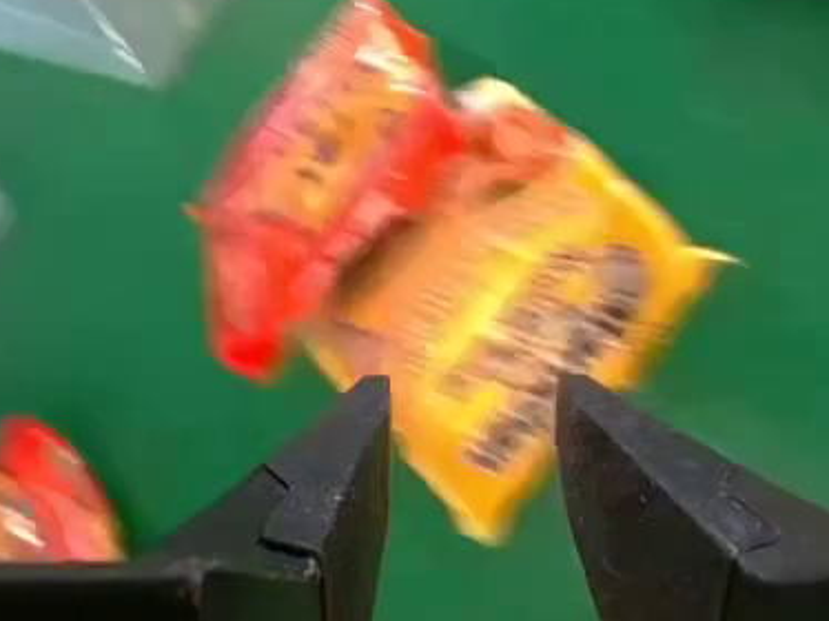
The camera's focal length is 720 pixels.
To guard the noodle packet at (x=537, y=284) against a sideways collision with the red packet at (x=349, y=143), on which side of the noodle packet at (x=537, y=284) should a bumper go, left or right? Answer: Left.
Which of the noodle packet at (x=537, y=284) or the red packet at (x=349, y=143) would a right-to-left scan of the image pass over first? Answer: The noodle packet.
